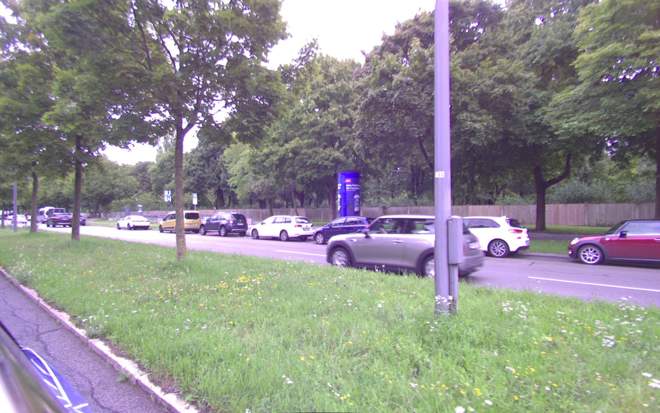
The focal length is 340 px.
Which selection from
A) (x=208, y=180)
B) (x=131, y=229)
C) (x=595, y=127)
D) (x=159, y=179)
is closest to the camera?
(x=595, y=127)

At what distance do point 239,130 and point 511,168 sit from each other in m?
18.4

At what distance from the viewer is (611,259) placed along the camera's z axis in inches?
403

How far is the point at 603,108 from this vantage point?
11643 mm

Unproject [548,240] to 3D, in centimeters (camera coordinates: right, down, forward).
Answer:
(1042, 159, 1595)

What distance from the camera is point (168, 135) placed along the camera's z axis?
7145 millimetres

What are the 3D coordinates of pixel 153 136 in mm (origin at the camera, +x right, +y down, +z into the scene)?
(-3419, -1332, 6841)

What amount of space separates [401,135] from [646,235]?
34.1 ft

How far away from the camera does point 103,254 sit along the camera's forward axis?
1067 cm

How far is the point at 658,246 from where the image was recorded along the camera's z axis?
956cm

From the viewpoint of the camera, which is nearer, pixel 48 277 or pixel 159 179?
pixel 48 277

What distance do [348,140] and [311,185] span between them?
956 centimetres

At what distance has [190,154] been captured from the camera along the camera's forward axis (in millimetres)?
67226

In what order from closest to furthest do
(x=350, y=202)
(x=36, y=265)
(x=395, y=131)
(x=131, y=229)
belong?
(x=36, y=265) < (x=395, y=131) < (x=350, y=202) < (x=131, y=229)

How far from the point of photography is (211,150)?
64.8 meters

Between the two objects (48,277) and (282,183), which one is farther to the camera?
(282,183)

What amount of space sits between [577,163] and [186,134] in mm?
24013

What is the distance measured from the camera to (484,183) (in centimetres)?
2485

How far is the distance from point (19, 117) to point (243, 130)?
8723mm

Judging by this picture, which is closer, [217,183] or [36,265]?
[36,265]

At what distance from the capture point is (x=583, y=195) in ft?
92.1

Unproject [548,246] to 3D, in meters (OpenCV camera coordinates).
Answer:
(9.22, 1.63, 14.13)

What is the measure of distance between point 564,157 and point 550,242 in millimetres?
11341
